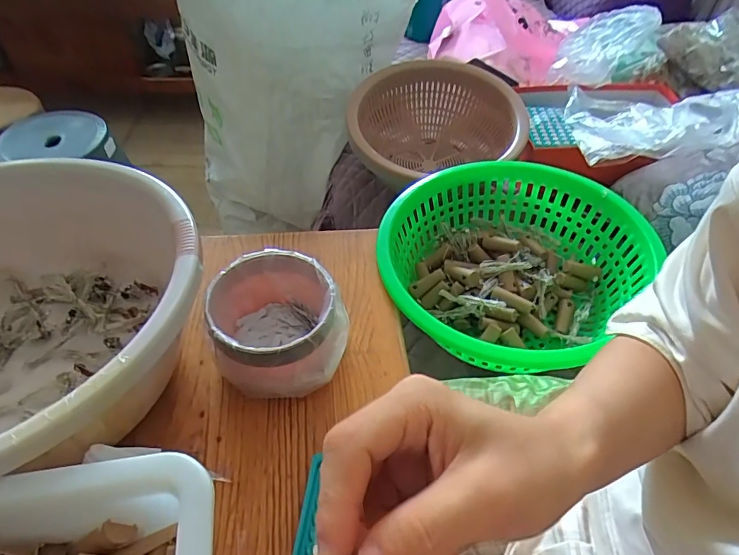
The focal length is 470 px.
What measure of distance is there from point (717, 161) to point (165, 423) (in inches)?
29.82

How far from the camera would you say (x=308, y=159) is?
900 mm

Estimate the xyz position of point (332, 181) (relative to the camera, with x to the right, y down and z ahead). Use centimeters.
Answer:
(-6.9, -17.9, 86.8)

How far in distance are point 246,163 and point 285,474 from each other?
63.2 cm

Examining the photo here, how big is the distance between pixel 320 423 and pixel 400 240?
0.276 m

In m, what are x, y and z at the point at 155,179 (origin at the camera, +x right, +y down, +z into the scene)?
(-0.206, -0.094, 0.449)

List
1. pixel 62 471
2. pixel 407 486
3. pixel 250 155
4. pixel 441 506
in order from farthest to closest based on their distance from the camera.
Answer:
pixel 250 155 → pixel 62 471 → pixel 407 486 → pixel 441 506

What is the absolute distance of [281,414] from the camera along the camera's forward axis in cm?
43.4

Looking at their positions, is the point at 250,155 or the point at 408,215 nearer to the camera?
the point at 408,215

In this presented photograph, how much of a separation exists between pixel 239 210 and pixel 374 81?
435mm

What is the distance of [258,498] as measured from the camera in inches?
15.11

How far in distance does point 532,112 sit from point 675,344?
1.987 feet

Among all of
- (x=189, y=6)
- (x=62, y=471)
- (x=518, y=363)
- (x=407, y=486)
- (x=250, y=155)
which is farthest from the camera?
(x=250, y=155)

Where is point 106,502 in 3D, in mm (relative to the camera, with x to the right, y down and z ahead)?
(-157, 134, 277)

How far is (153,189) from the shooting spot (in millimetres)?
438

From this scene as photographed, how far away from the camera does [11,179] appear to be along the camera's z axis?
452 millimetres

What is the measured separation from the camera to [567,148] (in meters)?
0.733

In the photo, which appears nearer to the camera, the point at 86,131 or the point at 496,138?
the point at 496,138

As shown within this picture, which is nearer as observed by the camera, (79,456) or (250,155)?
(79,456)

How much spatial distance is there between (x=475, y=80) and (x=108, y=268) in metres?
0.654

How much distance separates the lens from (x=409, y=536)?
0.141m

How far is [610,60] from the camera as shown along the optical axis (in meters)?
0.811

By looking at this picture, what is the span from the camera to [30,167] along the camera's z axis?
45.2cm
